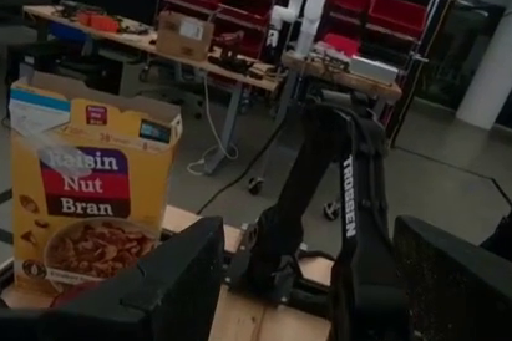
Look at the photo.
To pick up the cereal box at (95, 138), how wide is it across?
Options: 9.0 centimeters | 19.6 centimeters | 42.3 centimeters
19.6 centimeters

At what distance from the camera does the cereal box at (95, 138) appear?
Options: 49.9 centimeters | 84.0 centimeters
49.9 centimeters

